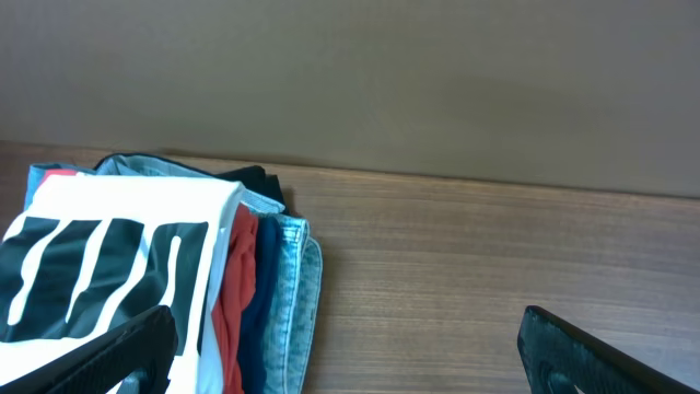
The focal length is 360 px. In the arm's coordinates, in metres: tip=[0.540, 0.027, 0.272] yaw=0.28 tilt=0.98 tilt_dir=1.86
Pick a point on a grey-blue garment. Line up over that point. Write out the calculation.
Grey-blue garment: at (288, 337)
Spot straight below the gripper: (350, 378)
Gap right in the image: about -0.051 m
Gap up in the image: about 0.027 m
Image right, in the arm's axes = (cos(yaw), sin(yaw)) = (cos(0.28), sin(0.28)) = (0.961, 0.276)
Image up, in the arm's axes = (-sin(yaw), cos(yaw)) = (-0.276, 0.961)
Move = gap right * image right + gap up * image up = -0.051 * (0.961, 0.276) + 0.027 * (-0.276, 0.961) = (-0.056, 0.012) m
Target = tip + move = (0.540, 0.027) + (-0.056, 0.012) = (0.484, 0.039) m
Distance to move = sqrt((-0.056)^2 + 0.012^2) = 0.057 m
Already lined up (within 0.02 m)? 0.057 >= 0.02, so no
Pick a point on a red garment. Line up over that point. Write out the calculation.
Red garment: at (236, 291)
Spot straight below the gripper: (350, 378)
Gap right in the image: about -0.084 m
Gap up in the image: about 0.051 m
Image right, in the arm's axes = (cos(yaw), sin(yaw)) = (cos(0.28), sin(0.28)) = (0.961, 0.276)
Image up, in the arm's axes = (-sin(yaw), cos(yaw)) = (-0.276, 0.961)
Move = gap right * image right + gap up * image up = -0.084 * (0.961, 0.276) + 0.051 * (-0.276, 0.961) = (-0.095, 0.026) m
Target = tip + move = (0.540, 0.027) + (-0.095, 0.026) = (0.445, 0.053) m
Distance to move = sqrt((-0.095)^2 + 0.026^2) = 0.098 m
Already lined up (within 0.02 m)? 0.098 >= 0.02, so no
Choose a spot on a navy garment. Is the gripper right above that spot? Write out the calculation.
Navy garment: at (268, 239)
Spot straight below the gripper: (350, 378)
Gap right in the image: about -0.070 m
Gap up in the image: about 0.101 m
Image right, in the arm's axes = (cos(yaw), sin(yaw)) = (cos(0.28), sin(0.28)) = (0.961, 0.276)
Image up, in the arm's axes = (-sin(yaw), cos(yaw)) = (-0.276, 0.961)
Move = gap right * image right + gap up * image up = -0.070 * (0.961, 0.276) + 0.101 * (-0.276, 0.961) = (-0.095, 0.078) m
Target = tip + move = (0.540, 0.027) + (-0.095, 0.078) = (0.445, 0.105) m
Distance to move = sqrt((-0.095)^2 + 0.078^2) = 0.123 m
Lined up (within 0.02 m)? 0.123 >= 0.02, so no
